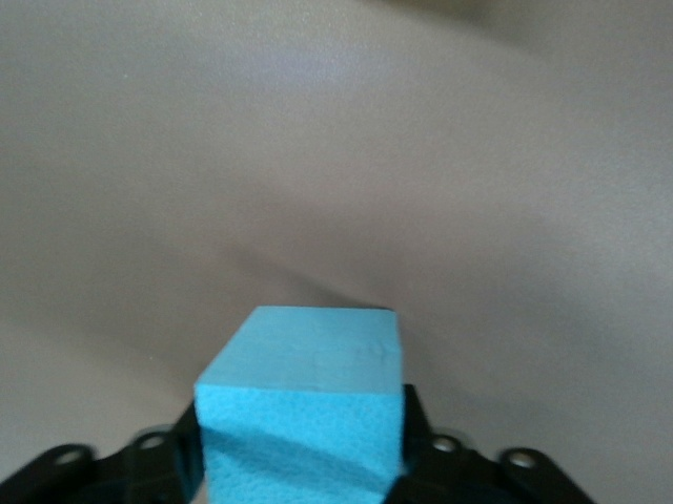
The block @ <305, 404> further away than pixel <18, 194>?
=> No
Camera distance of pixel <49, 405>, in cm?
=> 19.4 cm
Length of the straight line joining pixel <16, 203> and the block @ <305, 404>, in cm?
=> 15.3 cm
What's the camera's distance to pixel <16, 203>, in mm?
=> 169 mm
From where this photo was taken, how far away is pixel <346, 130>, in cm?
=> 15.0 cm
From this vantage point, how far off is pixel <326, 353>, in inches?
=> 5.1 in
